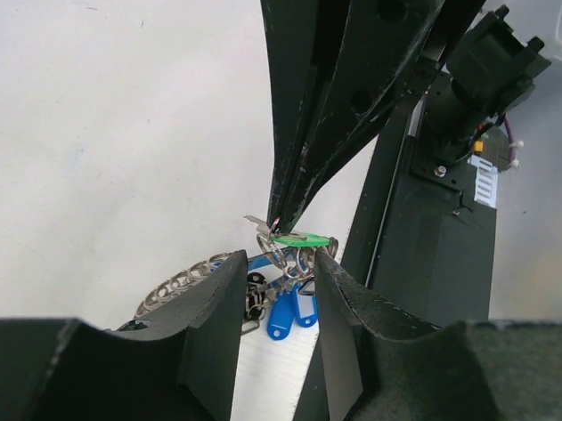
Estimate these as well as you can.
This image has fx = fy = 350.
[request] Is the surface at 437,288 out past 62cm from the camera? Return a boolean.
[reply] False
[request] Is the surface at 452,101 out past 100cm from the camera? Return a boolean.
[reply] False
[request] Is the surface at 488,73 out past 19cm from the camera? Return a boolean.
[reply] True
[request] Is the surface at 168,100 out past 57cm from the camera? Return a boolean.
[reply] False
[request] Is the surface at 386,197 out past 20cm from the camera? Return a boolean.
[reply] True
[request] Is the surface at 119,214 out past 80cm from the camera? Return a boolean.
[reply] False
